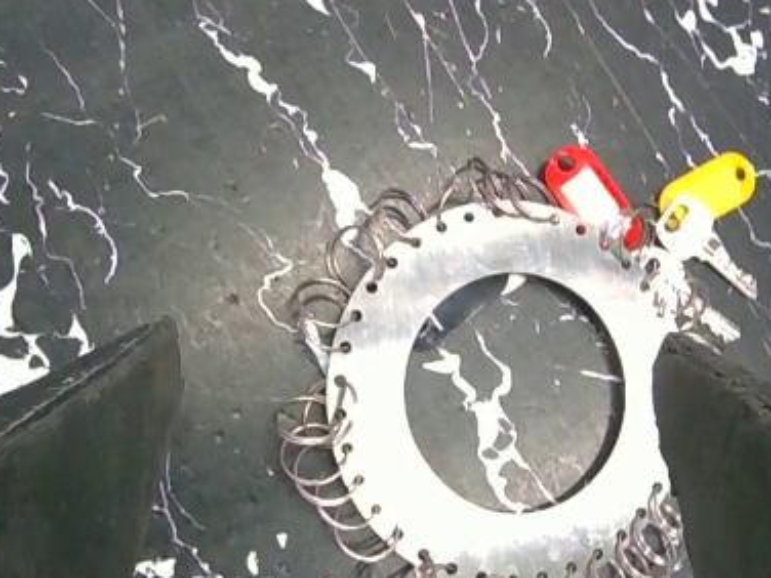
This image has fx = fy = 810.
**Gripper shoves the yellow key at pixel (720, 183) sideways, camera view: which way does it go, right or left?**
right

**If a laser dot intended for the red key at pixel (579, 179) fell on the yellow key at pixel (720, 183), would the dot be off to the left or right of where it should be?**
right

